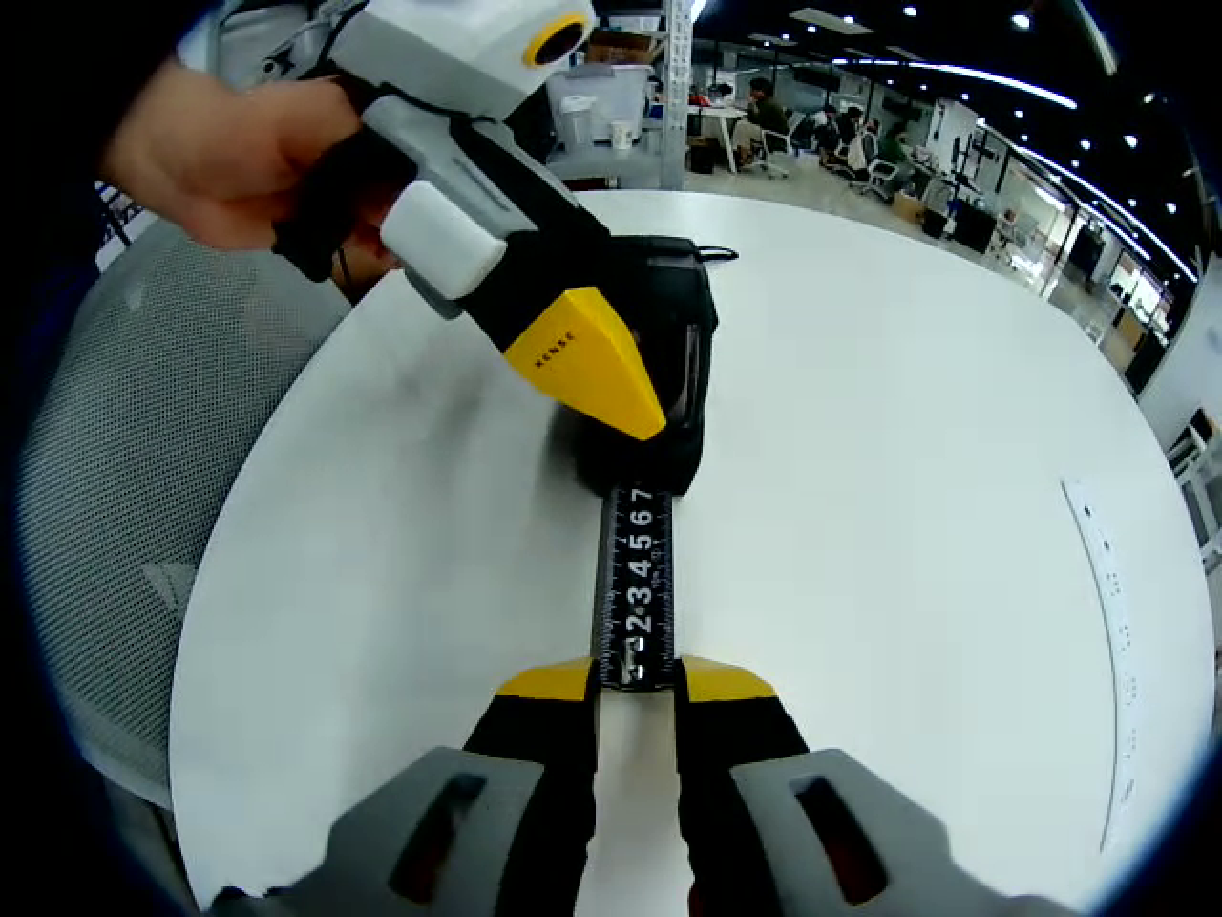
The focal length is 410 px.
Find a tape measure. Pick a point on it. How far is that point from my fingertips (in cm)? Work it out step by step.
Where the fingertips would meet: pixel (639, 654), depth ≈ 12.5 cm
Tape measure: pixel (634, 597), depth ≈ 12.6 cm
Ahead = object depth - fingertip depth = 12.6 - 12.5 = 0.1 cm
Right of the fingertips ≈ -0.2 cm
Down from the fingertips ≈ -2.1 cm
Total distance = √(ahead² + right² + down²) = √(0.1² + (-0.2)² + (-2.1)²) = 2.1 cm
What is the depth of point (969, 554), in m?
0.146
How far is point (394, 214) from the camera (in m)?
0.074
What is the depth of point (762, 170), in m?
3.396
